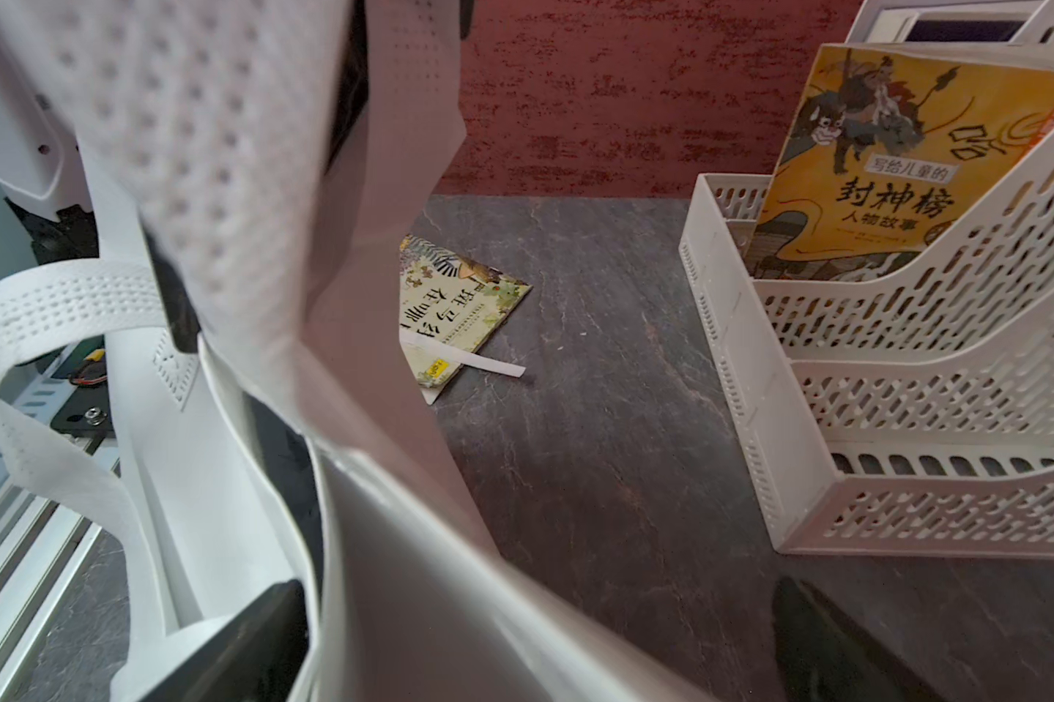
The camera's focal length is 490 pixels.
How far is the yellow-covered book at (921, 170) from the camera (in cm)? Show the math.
True span ≈ 14.1 cm
Edges: (919, 250), (925, 47)
Span in pixels = sqrt((925 - 919)^2 + (250 - 47)^2) = 203 px
Distance from the camera = focal length * true span / span in pixels = 490 * 14.1 / 203 = 34.0 cm
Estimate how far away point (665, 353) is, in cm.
45.3
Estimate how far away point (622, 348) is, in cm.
45.5
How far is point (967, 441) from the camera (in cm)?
38.4
